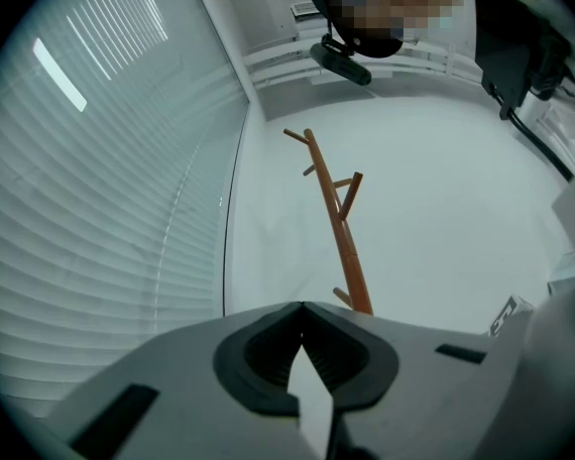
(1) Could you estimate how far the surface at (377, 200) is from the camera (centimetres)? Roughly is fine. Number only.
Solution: 60
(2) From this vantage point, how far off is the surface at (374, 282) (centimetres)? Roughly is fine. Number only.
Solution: 49
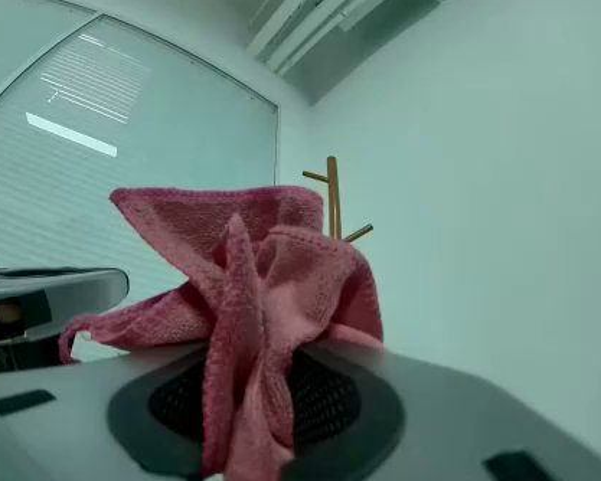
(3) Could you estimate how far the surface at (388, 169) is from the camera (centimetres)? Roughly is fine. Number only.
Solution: 79
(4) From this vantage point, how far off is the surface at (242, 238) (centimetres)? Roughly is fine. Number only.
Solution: 9
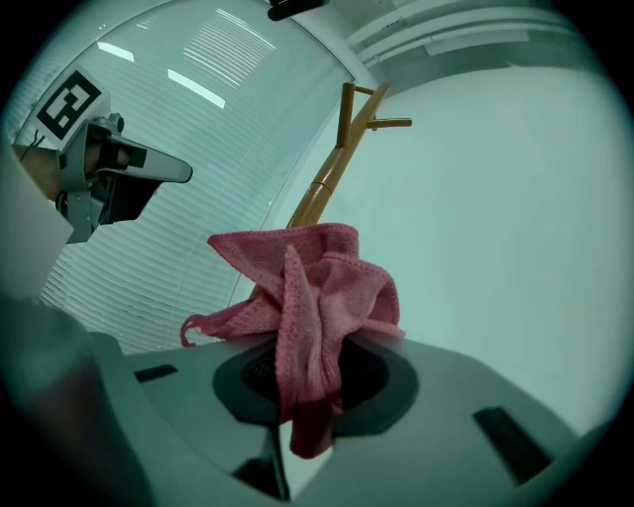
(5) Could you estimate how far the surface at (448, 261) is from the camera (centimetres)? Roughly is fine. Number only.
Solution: 30
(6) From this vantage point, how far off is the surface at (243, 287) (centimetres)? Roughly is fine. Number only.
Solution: 44
